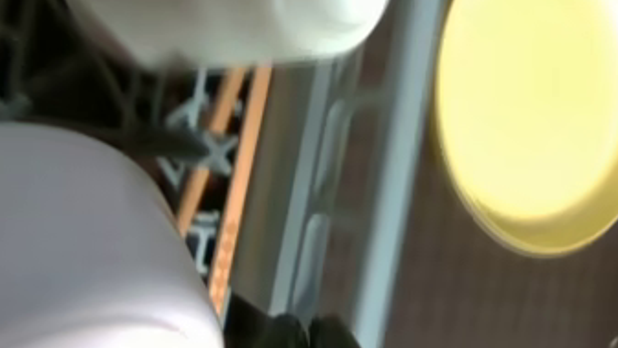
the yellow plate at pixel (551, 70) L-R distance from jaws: Right 14.8 cm.
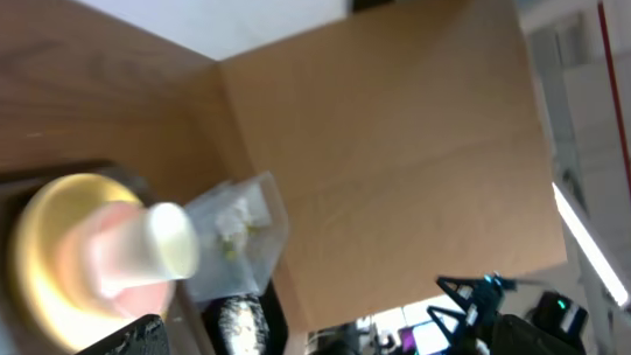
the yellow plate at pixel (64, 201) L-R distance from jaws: Left 24.8 cm.
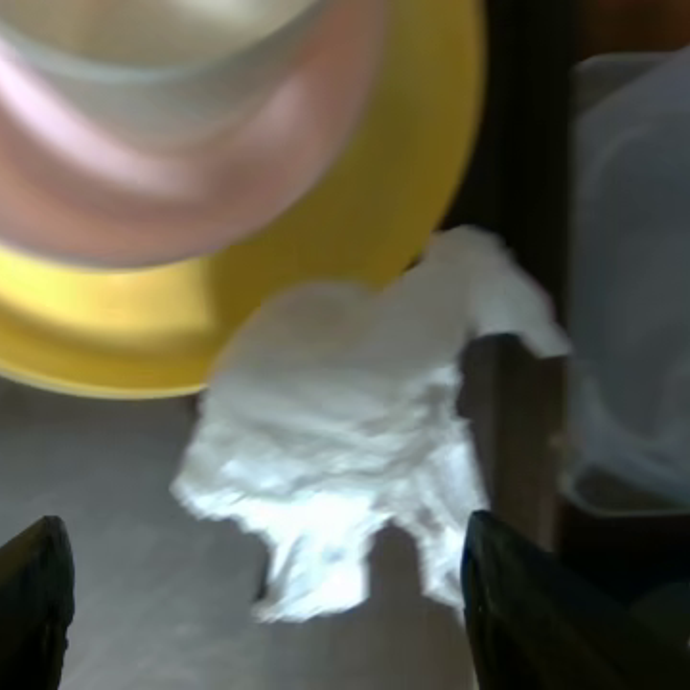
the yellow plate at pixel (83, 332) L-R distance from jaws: Left 5.0 cm.
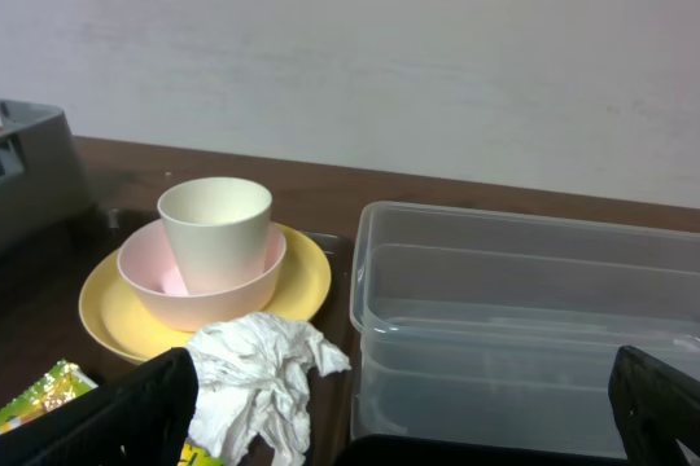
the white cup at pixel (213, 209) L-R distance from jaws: Left 14.1 cm.
